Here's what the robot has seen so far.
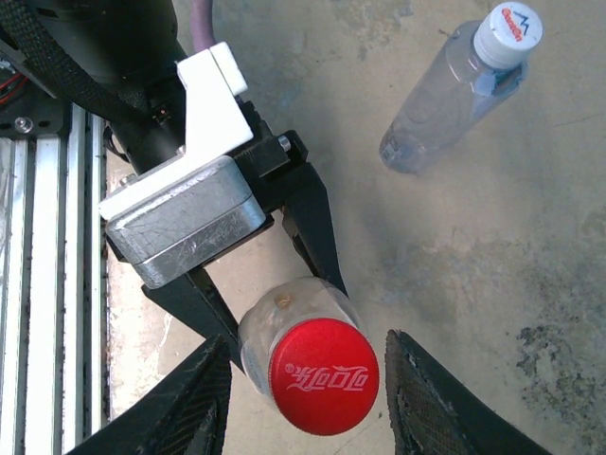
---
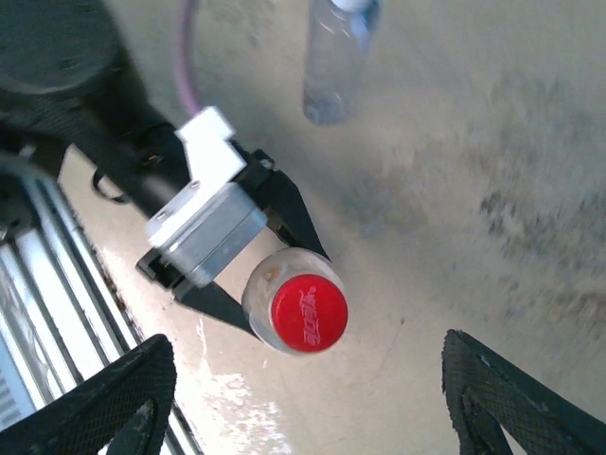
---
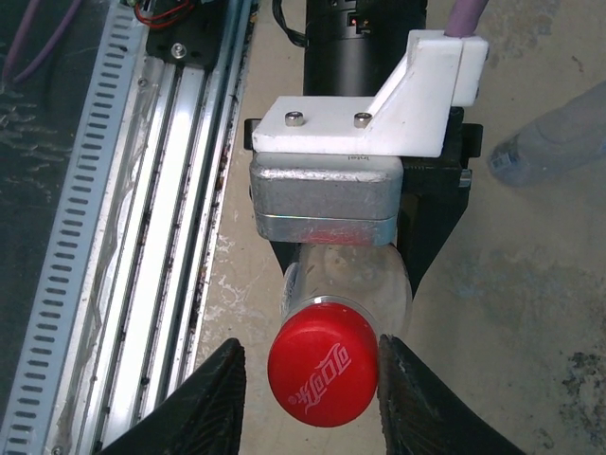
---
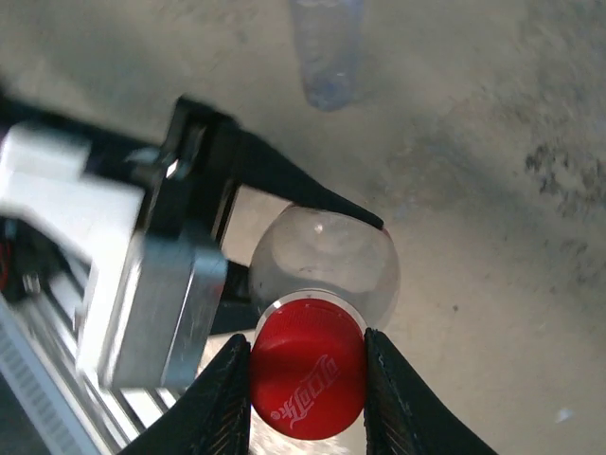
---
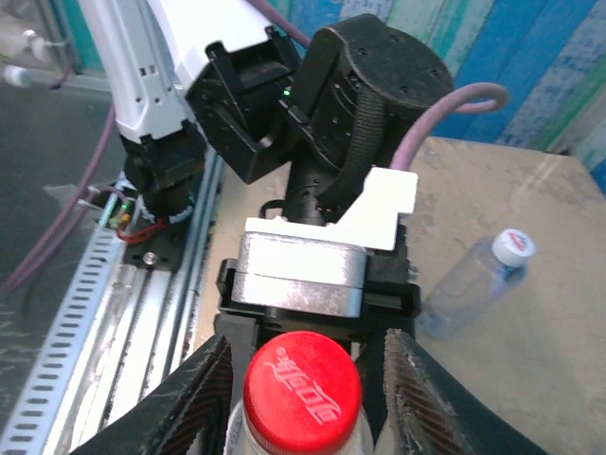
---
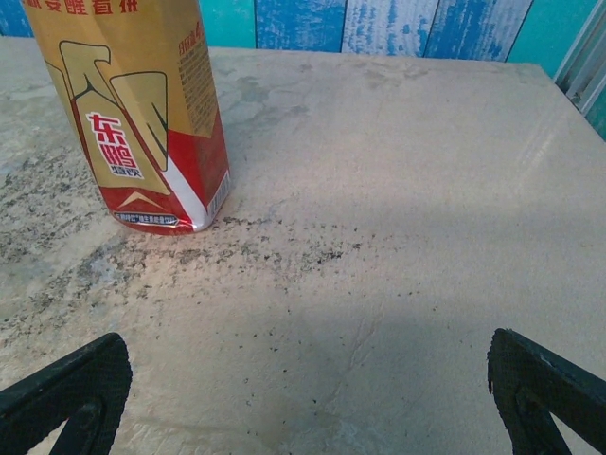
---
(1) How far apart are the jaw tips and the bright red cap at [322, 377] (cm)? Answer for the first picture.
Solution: Around 0.9 cm
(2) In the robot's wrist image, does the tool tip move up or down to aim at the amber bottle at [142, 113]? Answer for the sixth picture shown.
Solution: Up
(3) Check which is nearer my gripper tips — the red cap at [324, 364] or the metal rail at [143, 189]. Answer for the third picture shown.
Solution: The red cap
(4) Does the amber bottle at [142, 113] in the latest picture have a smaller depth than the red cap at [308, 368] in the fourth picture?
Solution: No
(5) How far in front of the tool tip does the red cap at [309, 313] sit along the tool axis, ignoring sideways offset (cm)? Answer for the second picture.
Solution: Around 4.0 cm
